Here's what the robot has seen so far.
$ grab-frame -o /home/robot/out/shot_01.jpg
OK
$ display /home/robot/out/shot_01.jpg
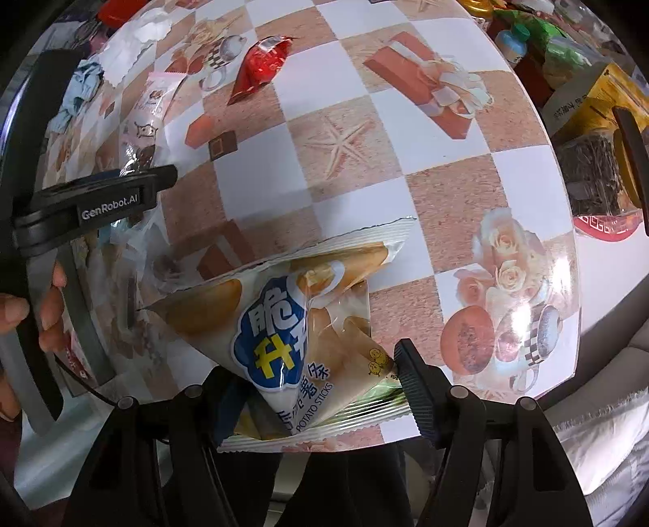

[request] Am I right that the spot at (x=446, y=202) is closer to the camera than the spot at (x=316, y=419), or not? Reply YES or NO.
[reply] NO
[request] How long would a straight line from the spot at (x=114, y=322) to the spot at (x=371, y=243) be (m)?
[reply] 0.270 metres
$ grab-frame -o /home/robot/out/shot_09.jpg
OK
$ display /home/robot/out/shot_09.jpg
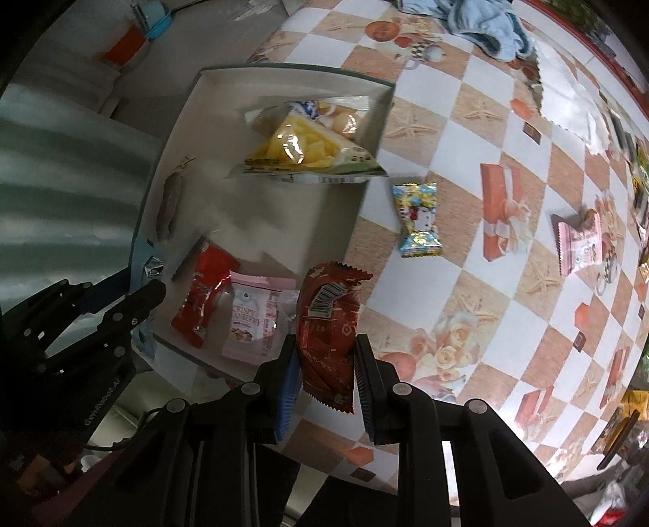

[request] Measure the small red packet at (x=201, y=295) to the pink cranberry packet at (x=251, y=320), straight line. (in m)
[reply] 0.061 metres
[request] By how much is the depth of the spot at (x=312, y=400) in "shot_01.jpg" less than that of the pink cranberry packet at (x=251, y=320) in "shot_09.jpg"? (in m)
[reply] 0.124 metres
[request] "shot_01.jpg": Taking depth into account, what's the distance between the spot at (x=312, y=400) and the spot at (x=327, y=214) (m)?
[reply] 0.106 metres
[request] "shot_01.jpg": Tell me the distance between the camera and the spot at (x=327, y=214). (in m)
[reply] 0.148 metres
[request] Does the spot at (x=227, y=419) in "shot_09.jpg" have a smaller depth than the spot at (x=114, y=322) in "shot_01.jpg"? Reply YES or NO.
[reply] YES
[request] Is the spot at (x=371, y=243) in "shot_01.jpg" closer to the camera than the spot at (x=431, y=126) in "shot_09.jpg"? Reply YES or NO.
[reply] YES
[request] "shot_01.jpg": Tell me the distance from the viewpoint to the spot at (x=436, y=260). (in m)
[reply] 0.137 metres
